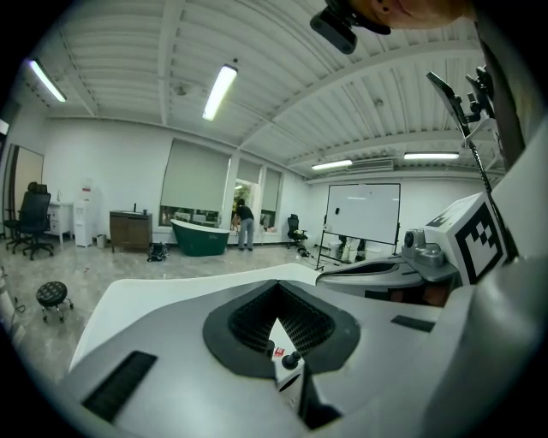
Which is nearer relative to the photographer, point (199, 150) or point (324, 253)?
point (199, 150)

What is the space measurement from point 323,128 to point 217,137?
2.408 metres

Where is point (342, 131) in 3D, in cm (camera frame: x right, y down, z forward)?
(135.9, -175.3, 220.0)

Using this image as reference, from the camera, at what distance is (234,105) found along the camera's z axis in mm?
1842

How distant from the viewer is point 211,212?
318.7 cm

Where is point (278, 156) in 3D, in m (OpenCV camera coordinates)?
(0.105, -1.930, 3.888)

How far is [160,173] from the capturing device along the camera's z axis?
226.9 cm

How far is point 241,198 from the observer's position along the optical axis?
11.946ft

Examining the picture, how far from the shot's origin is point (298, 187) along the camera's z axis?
487.0cm

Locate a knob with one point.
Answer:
(289, 360)

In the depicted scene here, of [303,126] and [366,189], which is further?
[303,126]

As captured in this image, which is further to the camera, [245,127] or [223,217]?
[223,217]

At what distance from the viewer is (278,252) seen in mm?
3515

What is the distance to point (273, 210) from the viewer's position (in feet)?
14.389

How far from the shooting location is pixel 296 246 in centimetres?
434.9

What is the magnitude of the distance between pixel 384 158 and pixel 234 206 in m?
4.103

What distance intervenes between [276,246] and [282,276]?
3.135 metres

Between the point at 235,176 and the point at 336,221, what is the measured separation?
2.744 metres
